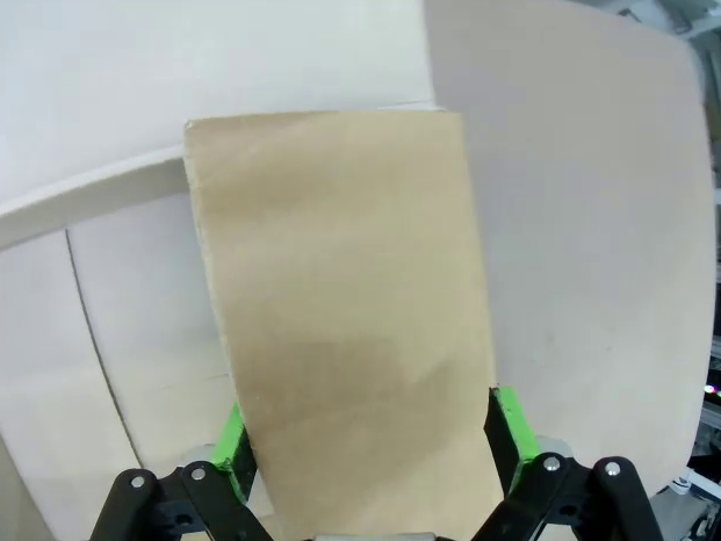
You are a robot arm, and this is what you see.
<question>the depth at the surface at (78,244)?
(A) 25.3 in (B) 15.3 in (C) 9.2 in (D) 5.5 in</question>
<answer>(C) 9.2 in</answer>
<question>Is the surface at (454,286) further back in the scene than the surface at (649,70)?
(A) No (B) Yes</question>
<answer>(A) No</answer>
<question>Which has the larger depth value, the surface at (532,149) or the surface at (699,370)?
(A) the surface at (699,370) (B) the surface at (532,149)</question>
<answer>(A) the surface at (699,370)</answer>
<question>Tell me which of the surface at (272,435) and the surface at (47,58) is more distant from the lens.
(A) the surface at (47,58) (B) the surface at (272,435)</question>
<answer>(A) the surface at (47,58)</answer>
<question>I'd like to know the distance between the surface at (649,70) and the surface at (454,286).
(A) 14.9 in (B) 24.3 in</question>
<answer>(A) 14.9 in</answer>
